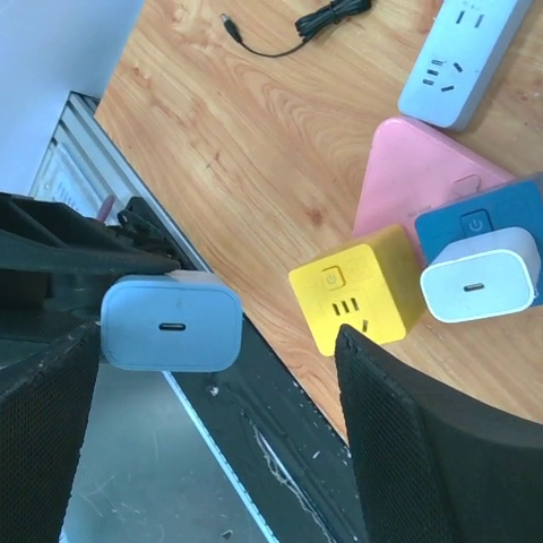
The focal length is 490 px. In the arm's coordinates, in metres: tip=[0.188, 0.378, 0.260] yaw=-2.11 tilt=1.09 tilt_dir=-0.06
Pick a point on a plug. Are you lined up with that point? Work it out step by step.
Plug: at (172, 324)
Where the gripper would land if it went straight down: (218, 332)
Gap right in the image ≈ -0.012 m
Gap up in the image ≈ 0.002 m
Image right, in the arm's axes = (cos(yaw), sin(yaw)) = (cos(-2.11), sin(-2.11)) = (-0.513, -0.858)
Image up, in the arm's axes = (-sin(yaw), cos(yaw)) = (0.858, -0.513)
Move = gap right · image right + gap up · image up = -0.012 · (-0.513, -0.858) + 0.002 · (0.858, -0.513) = (0.008, 0.009) m
New position = tip + move = (0.188, 0.378) + (0.008, 0.009) = (0.196, 0.387) m
Distance to move = √(0.008² + 0.009²) = 0.012 m
Lined up (within 0.02 m)? 0.012 < 0.02, so yes
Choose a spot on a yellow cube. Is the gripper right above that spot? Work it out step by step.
Yellow cube: at (355, 289)
Where the gripper would land if it went straight down: (218, 332)
Gap right in the image ≈ -0.030 m, ignoring height (the point only appears right of the landing spot because of the viewpoint)
Gap up in the image ≈ 0.013 m
Image right, in the arm's axes = (cos(yaw), sin(yaw)) = (cos(-2.11), sin(-2.11)) = (-0.513, -0.858)
Image up, in the arm's axes = (-sin(yaw), cos(yaw)) = (0.858, -0.513)
Move = gap right · image right + gap up · image up = -0.030 · (-0.513, -0.858) + 0.013 · (0.858, -0.513) = (0.027, 0.019) m
New position = tip + move = (0.188, 0.378) + (0.027, 0.019) = (0.215, 0.397) m
Distance to move = √(0.027² + 0.019²) = 0.033 m
Lined up (within 0.02 m)? 0.033 ≥ 0.02, so no
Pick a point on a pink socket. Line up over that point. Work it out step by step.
Pink socket: at (411, 174)
Where the gripper would land if it went straight down: (218, 332)
Gap right in the image ≈ -0.016 m, ignoring height (the point only appears right of the landing spot because of the viewpoint)
Gap up in the image ≈ 0.086 m
Image right, in the arm's axes = (cos(yaw), sin(yaw)) = (cos(-2.11), sin(-2.11)) = (-0.513, -0.858)
Image up, in the arm's axes = (-sin(yaw), cos(yaw)) = (0.858, -0.513)
Move = gap right · image right + gap up · image up = -0.016 · (-0.513, -0.858) + 0.086 · (0.858, -0.513) = (0.082, -0.030) m
New position = tip + move = (0.188, 0.378) + (0.082, -0.030) = (0.270, 0.348) m
Distance to move = √(0.082² + (-0.030)²) = 0.087 m
Lined up to begin with (within 0.02 m)? 0.087 ≥ 0.02, so no
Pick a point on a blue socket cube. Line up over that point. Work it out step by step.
Blue socket cube: at (528, 210)
Where the gripper would land if it went straight down: (218, 332)
Gap right in the image ≈ 0.059 m
Gap up in the image ≈ 0.049 m
Image right, in the arm's axes = (cos(yaw), sin(yaw)) = (cos(-2.11), sin(-2.11)) = (-0.513, -0.858)
Image up, in the arm's axes = (-sin(yaw), cos(yaw)) = (0.858, -0.513)
Move = gap right · image right + gap up · image up = 0.059 · (-0.513, -0.858) + 0.049 · (0.858, -0.513) = (0.012, -0.076) m
New position = tip + move = (0.188, 0.378) + (0.012, -0.076) = (0.200, 0.302) m
Distance to move = √(0.012² + (-0.076)²) = 0.077 m
Lined up to begin with (within 0.02 m)? 0.077 ≥ 0.02, so no
